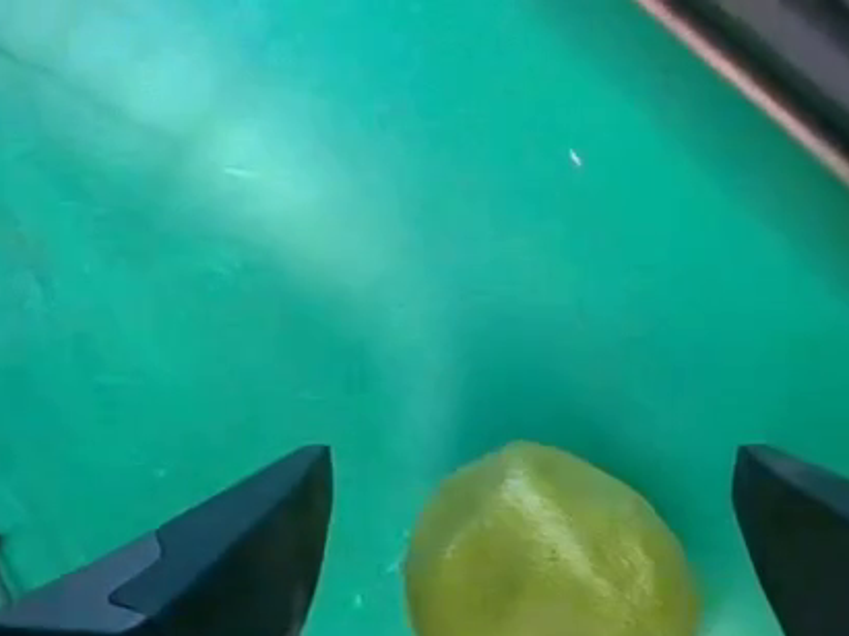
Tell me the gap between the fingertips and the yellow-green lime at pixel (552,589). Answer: It's 1.7 centimetres.
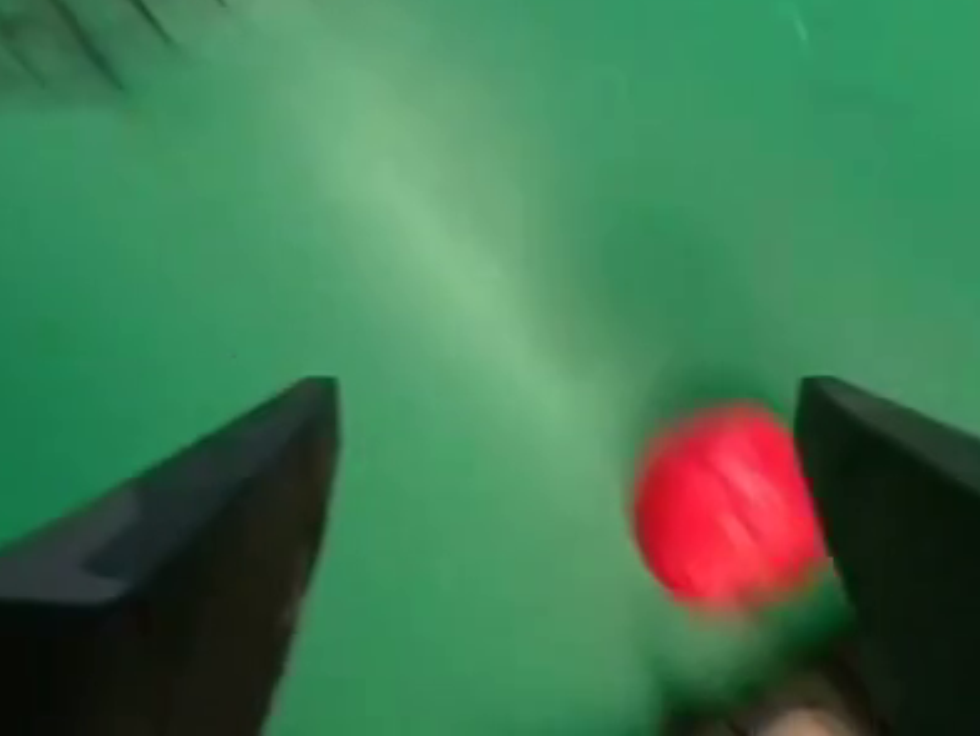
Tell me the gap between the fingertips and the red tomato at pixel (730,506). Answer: It's 19.1 centimetres.
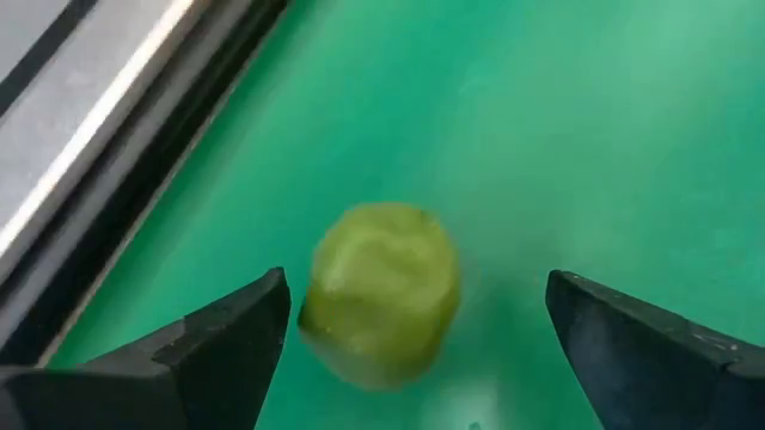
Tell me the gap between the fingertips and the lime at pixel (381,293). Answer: It's 1.4 centimetres.
